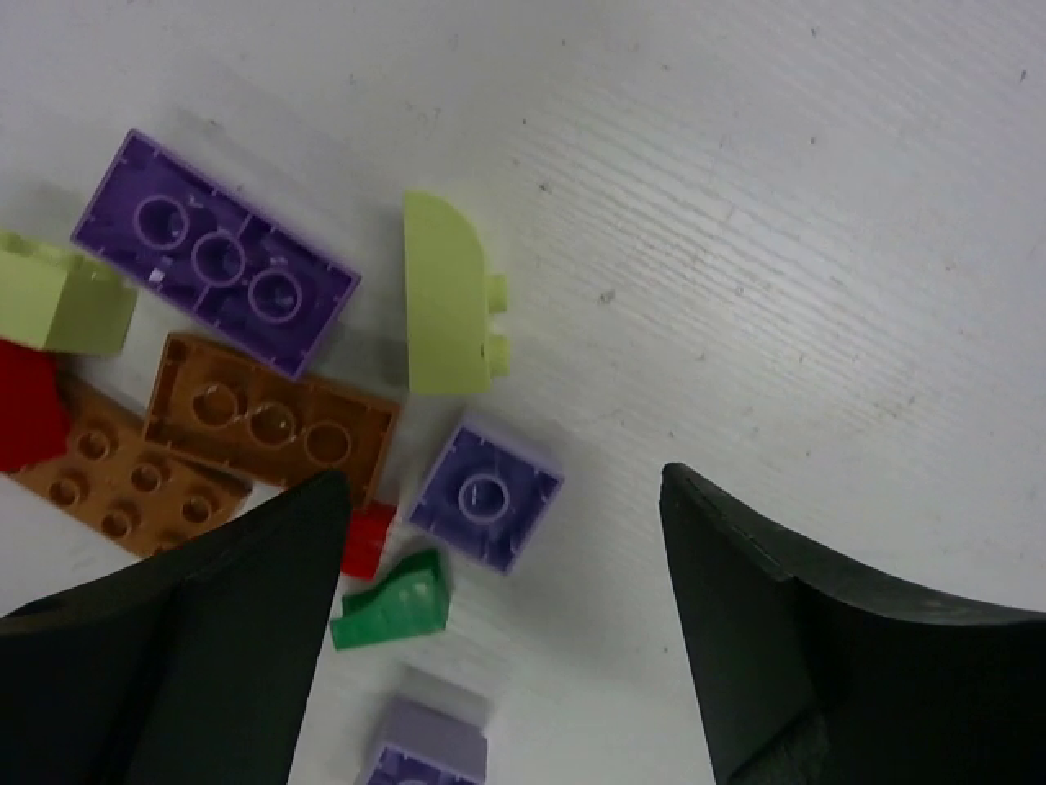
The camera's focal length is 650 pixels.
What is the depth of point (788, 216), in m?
0.181
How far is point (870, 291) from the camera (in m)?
0.185
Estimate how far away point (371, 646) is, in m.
0.197
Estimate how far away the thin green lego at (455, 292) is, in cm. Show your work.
Physical span ≈ 4.3 cm
Endpoints: (453, 208), (459, 393)
Span in the image = √((459 − 453)² + (393 − 208)²) = 185 px
Depth = focal length × physical span / span in the image = 650 × 4.3 / 185 = 15.1 cm
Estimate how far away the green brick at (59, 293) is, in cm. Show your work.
Physical span ≈ 2.4 cm
Endpoints: (42, 349), (72, 252)
Span in the image = √((72 − 42)² + (349 − 252)²) = 102 px
Depth = focal length × physical span / span in the image = 650 × 2.4 / 102 = 15.3 cm
